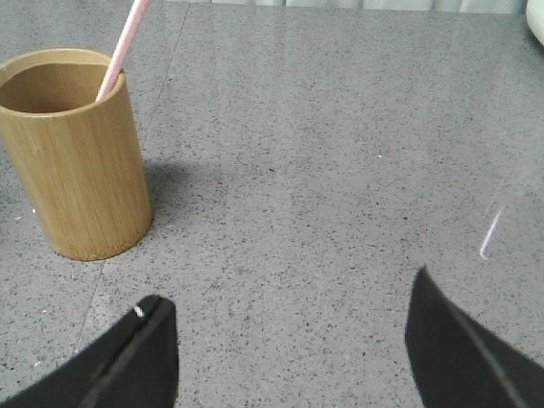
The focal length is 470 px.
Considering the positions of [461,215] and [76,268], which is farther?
[461,215]

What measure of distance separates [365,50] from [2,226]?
0.45m

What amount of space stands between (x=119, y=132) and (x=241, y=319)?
148 millimetres

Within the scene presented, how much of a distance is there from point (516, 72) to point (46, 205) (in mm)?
540

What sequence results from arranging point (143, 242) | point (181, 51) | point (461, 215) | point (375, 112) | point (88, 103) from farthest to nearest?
point (181, 51) → point (375, 112) → point (461, 215) → point (143, 242) → point (88, 103)

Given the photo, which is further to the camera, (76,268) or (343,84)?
(343,84)

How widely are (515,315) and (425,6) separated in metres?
0.51

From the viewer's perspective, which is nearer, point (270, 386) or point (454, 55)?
point (270, 386)

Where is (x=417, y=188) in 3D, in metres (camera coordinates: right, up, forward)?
(0.131, 0.014, 0.424)

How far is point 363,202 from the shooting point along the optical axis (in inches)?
16.16

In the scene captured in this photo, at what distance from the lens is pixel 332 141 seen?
0.47 m

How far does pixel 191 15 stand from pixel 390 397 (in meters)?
0.56

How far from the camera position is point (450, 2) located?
682 mm

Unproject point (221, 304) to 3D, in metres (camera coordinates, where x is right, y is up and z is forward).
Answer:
(-0.036, -0.071, 0.335)

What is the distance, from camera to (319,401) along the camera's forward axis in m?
0.29

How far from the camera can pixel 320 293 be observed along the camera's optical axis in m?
0.34

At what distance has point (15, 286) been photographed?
1.122ft

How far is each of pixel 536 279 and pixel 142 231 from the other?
30.3cm

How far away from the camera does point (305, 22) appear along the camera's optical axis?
654 millimetres

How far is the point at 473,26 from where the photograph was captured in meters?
0.66

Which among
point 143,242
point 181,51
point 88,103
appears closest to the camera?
point 88,103

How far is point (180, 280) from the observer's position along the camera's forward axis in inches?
13.70

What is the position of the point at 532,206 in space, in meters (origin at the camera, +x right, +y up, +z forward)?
(0.227, -0.002, 0.412)
